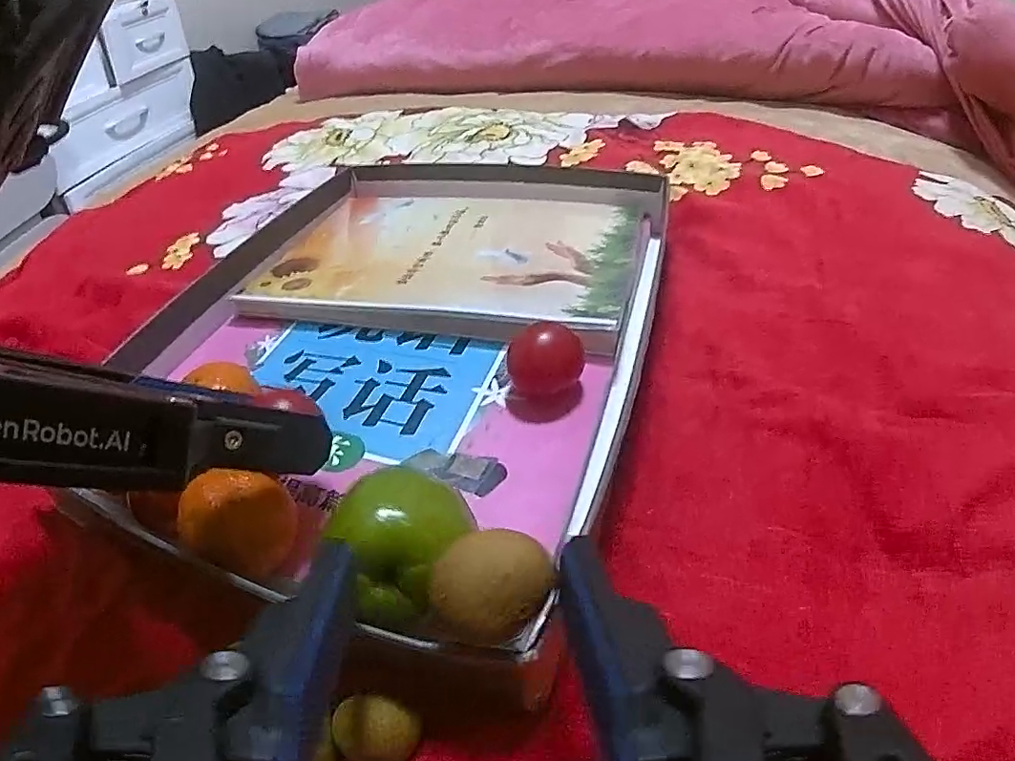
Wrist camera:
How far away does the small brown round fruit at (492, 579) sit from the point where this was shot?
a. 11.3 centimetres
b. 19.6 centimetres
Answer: a. 11.3 centimetres
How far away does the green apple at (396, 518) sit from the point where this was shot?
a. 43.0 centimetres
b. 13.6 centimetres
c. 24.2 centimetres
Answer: b. 13.6 centimetres
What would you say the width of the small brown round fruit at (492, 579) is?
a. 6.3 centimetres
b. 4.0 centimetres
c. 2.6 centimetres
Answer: c. 2.6 centimetres
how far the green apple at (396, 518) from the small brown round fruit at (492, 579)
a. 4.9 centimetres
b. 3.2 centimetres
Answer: b. 3.2 centimetres
